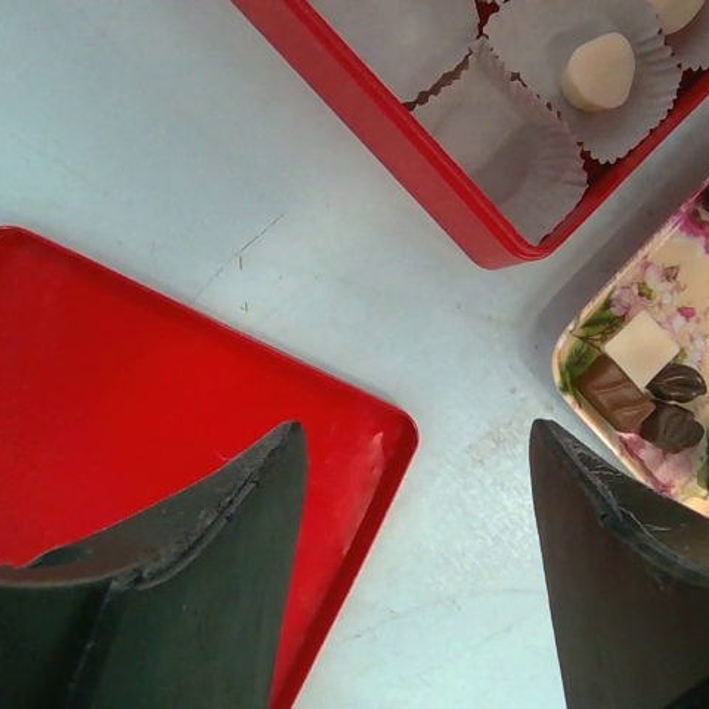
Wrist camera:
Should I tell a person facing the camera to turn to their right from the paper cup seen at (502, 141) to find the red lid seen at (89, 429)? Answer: Yes
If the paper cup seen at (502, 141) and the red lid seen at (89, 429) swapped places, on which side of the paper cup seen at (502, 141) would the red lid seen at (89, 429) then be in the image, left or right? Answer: Right
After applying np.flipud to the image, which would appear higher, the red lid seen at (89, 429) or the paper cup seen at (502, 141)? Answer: The red lid
